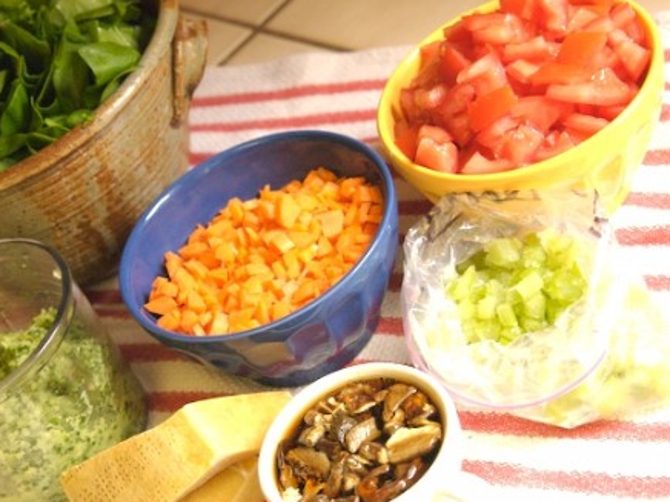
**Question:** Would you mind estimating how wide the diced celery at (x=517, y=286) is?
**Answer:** 5.9 cm.

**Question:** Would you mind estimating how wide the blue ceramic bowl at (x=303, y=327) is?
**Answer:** 13.2 cm.

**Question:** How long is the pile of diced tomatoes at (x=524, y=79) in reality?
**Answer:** 12.7 cm.

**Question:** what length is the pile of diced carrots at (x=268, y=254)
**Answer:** 12.4 cm.

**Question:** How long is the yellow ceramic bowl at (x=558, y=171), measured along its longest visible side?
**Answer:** 12.4 cm.

